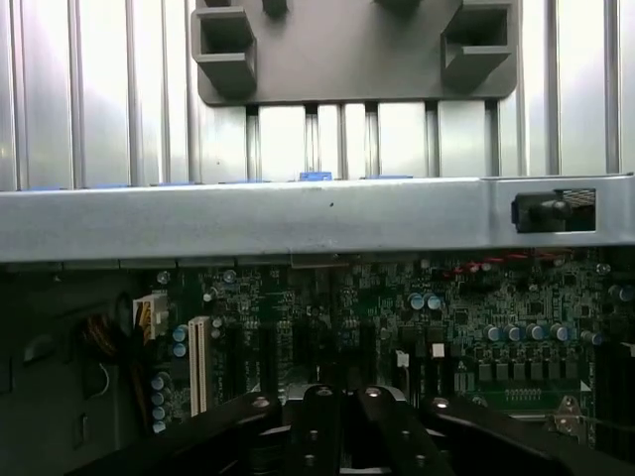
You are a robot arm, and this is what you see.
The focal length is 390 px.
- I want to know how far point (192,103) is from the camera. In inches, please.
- 10.3 in.
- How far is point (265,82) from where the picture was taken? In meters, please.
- 0.257 m.
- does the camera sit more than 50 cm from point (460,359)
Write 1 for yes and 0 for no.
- 0
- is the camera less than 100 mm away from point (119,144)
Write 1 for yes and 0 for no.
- 0
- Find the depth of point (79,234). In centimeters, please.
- 9.2 cm.
